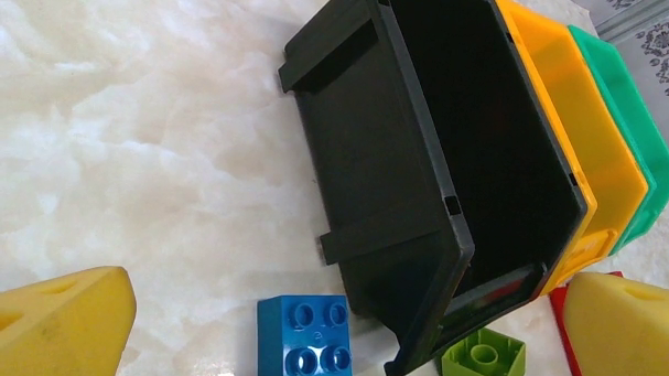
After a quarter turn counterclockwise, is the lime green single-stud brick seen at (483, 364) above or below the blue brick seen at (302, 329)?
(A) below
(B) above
B
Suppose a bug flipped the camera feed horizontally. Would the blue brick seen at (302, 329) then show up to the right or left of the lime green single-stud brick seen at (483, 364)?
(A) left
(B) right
B
